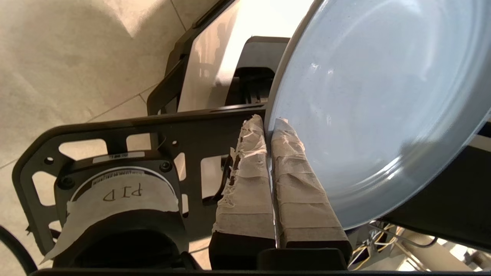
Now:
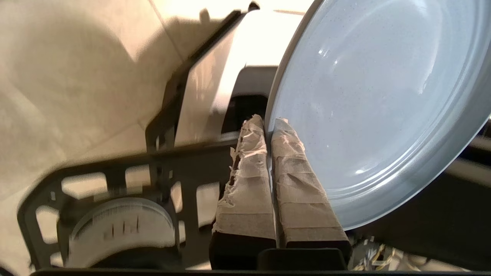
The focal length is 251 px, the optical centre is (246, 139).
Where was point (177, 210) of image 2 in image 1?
[180, 178]
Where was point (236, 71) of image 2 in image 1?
[241, 43]
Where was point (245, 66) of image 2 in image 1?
[251, 37]
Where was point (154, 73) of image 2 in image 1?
[156, 44]
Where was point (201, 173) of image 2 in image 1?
[205, 142]
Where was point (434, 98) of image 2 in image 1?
[455, 69]
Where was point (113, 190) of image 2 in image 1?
[114, 153]
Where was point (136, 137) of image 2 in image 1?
[137, 109]
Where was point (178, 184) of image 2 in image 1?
[181, 155]
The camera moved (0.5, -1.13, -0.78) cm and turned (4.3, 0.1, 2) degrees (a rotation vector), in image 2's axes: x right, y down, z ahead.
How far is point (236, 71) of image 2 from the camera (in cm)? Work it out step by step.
Same point in image 1: (241, 43)
Lens distortion: small
Corrected for the turn = (241, 43) rotated by (-4.3, -0.1, -2) degrees = (238, 64)
Disparity in y = 64 - 71 = -7 px, too small to triangulate
Depth by eye ~ 45.3 cm
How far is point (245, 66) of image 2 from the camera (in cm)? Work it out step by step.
Same point in image 1: (251, 37)
Lens distortion: small
Corrected for the turn = (251, 37) rotated by (-4.3, -0.1, -2) degrees = (247, 58)
Disparity in y = 58 - 66 = -8 px, too small to triangulate
Depth by eye ~ 45.7 cm
